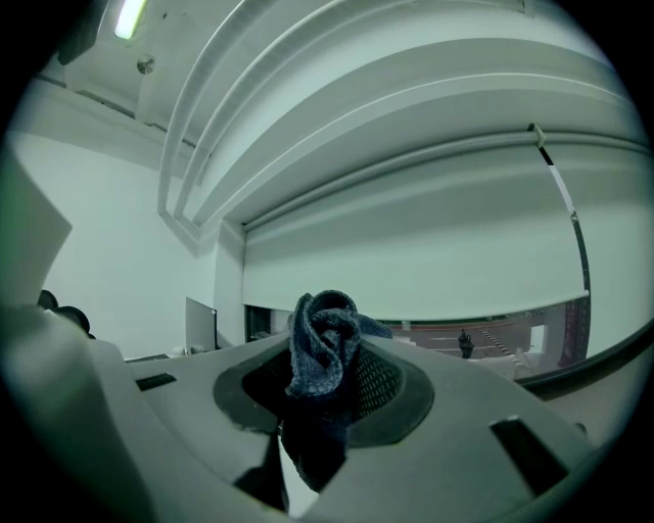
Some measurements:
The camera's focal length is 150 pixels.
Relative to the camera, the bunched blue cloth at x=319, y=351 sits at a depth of 8 centimetres.
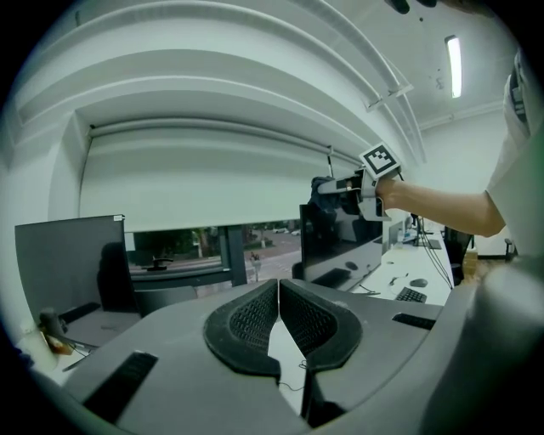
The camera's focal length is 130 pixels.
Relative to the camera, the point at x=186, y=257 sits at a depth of 64 centimetres.
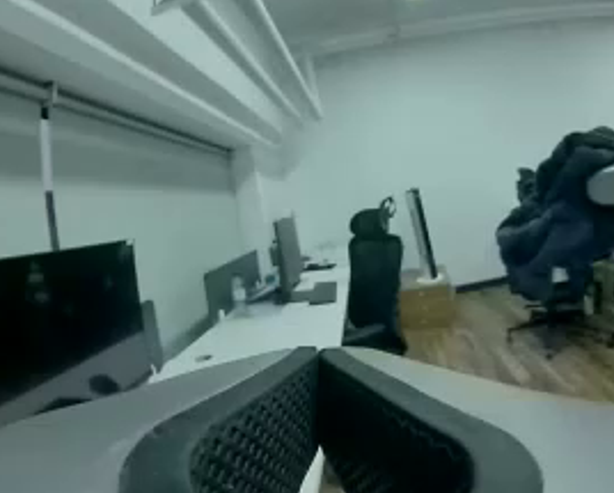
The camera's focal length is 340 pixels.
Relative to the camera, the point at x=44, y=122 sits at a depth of 102 centimetres.
